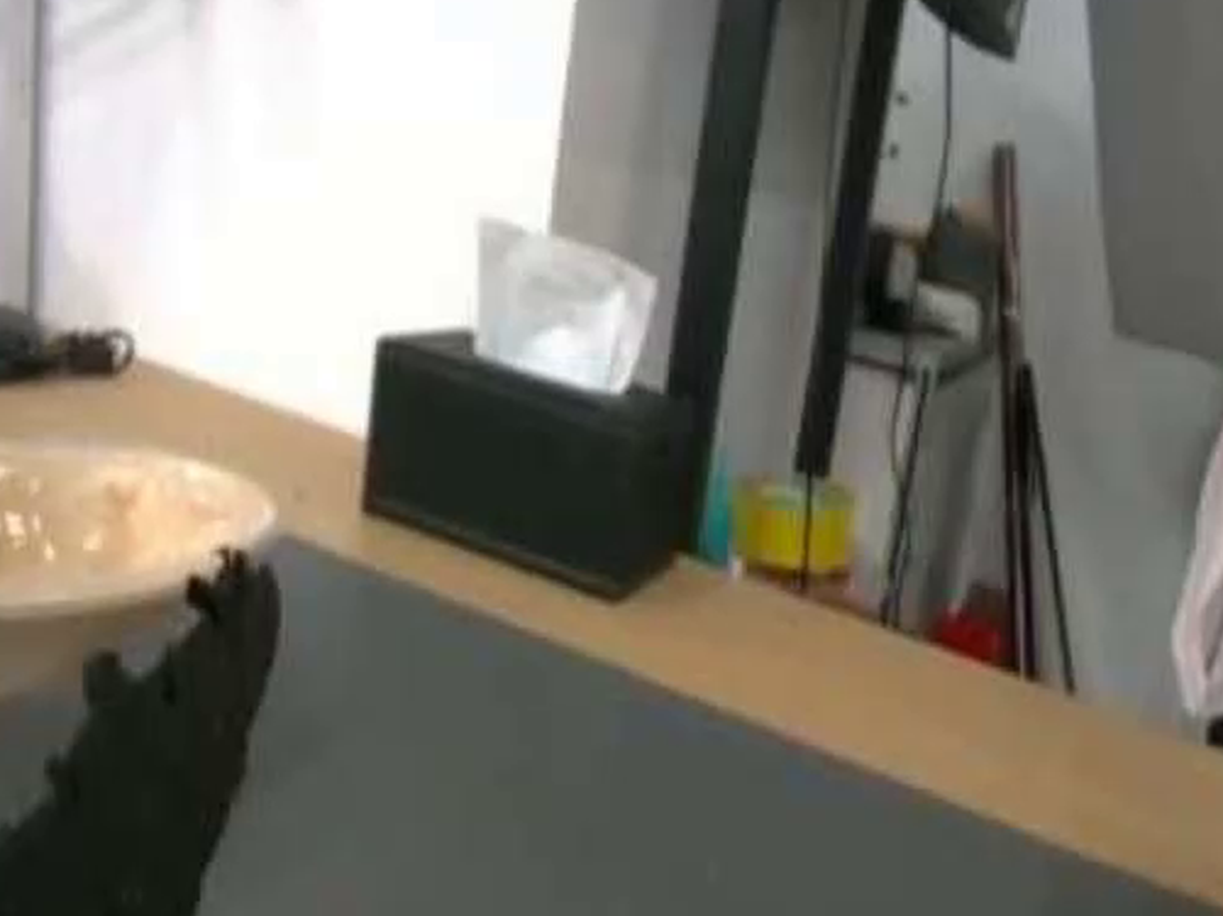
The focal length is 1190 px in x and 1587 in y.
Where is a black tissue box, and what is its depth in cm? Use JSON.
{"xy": [550, 477], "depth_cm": 79.7}
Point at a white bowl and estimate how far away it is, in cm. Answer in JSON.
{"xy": [103, 531], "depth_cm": 56.0}
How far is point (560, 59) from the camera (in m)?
0.921
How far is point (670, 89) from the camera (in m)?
1.077
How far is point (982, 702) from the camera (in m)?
0.771
